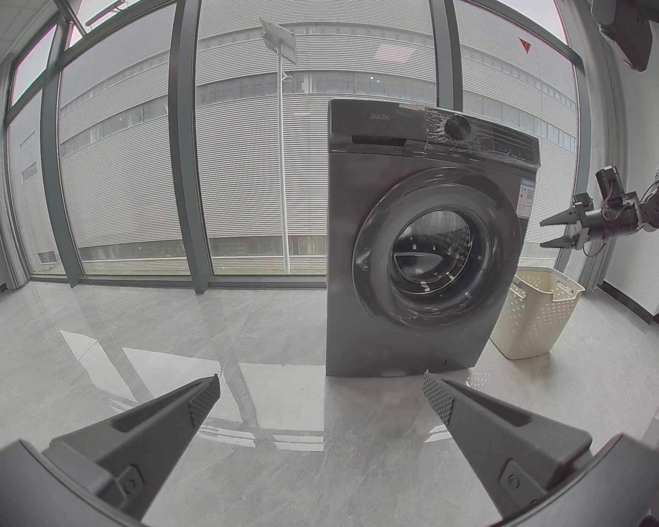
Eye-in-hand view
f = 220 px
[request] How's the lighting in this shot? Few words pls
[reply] Bright, diffuse daylight
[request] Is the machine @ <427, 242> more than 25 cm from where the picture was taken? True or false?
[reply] True.
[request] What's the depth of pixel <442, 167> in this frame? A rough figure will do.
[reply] 45 cm.
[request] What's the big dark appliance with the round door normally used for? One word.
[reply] Laundry
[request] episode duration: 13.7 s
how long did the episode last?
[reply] The episode lasted 13.7 s.
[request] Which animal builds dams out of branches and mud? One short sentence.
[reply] Beavers build dams out of branches and mud.
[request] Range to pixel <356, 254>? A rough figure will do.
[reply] 52 cm.
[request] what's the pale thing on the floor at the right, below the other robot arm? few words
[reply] A cream plastic basket
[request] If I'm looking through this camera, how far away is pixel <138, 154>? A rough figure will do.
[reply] 100 cm.
